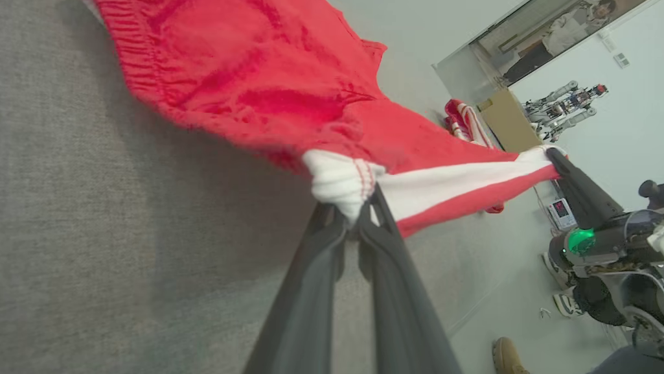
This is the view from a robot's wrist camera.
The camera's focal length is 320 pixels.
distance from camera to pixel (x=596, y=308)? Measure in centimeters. 160.0 cm
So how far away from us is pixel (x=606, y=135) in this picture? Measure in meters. 2.946 m
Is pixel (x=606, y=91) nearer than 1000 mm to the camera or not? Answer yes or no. No
